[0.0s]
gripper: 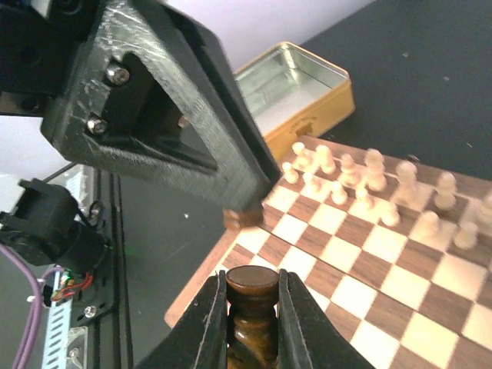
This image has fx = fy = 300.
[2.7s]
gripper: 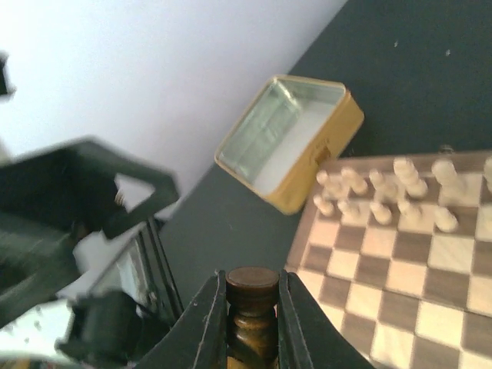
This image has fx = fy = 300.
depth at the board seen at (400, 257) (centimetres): 27
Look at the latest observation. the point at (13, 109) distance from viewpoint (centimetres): 50
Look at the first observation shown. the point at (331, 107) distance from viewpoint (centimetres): 41
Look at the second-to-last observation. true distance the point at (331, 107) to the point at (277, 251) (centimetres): 21
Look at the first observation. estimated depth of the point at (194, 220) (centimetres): 43
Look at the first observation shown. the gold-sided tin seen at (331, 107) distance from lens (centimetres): 41
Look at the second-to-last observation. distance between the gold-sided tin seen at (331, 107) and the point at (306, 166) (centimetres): 10
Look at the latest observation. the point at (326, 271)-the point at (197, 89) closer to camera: point at (326, 271)
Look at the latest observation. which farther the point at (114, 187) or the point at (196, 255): point at (196, 255)
